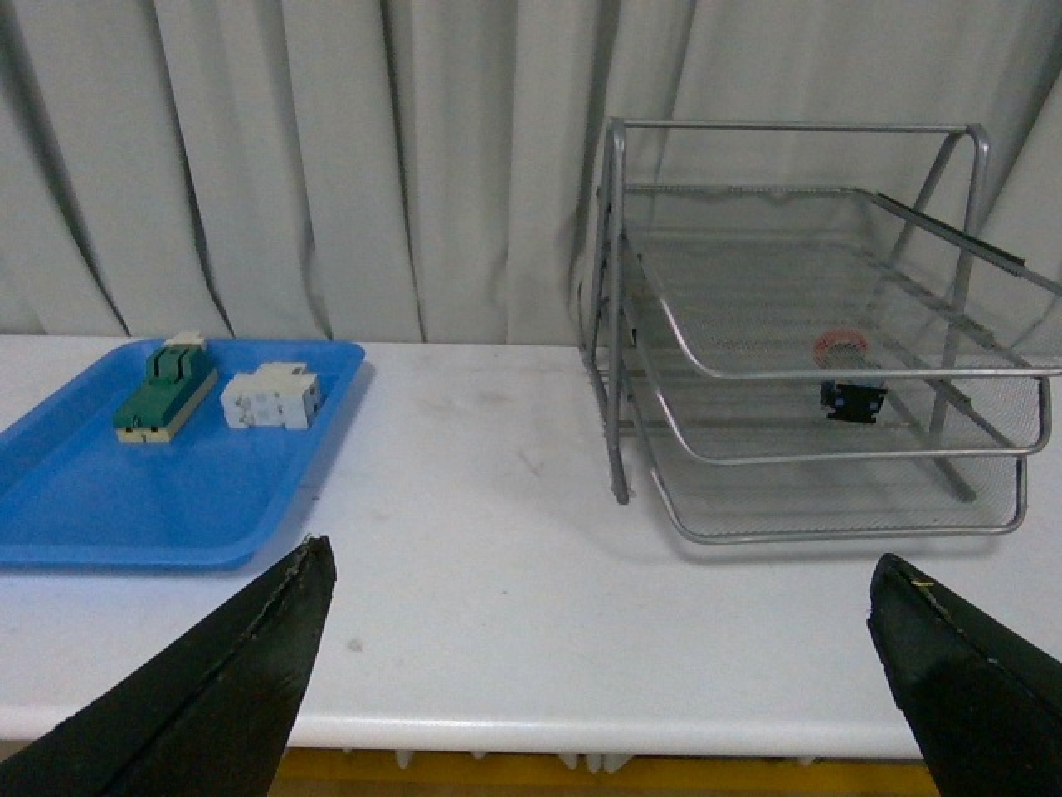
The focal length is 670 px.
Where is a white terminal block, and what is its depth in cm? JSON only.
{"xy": [277, 394], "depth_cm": 56.6}
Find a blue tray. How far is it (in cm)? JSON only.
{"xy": [90, 498], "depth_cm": 51.2}
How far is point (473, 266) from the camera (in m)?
0.690
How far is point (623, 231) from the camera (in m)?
0.489
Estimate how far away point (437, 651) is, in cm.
39.6
